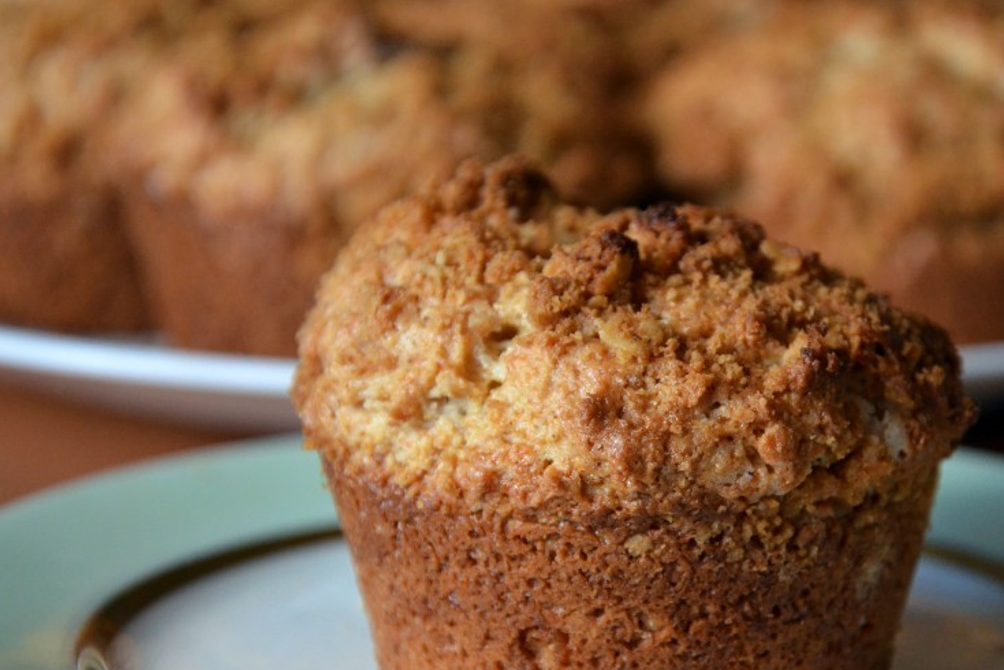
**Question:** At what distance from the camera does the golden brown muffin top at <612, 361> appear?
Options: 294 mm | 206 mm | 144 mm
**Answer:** 294 mm

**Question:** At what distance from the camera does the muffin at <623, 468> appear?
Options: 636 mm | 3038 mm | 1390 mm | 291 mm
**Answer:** 291 mm

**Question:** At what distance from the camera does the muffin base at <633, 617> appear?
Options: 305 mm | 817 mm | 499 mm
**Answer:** 305 mm

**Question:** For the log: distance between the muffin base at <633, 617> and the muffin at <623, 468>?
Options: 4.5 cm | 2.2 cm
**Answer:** 2.2 cm

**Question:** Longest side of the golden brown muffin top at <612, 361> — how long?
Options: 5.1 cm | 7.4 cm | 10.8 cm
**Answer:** 7.4 cm

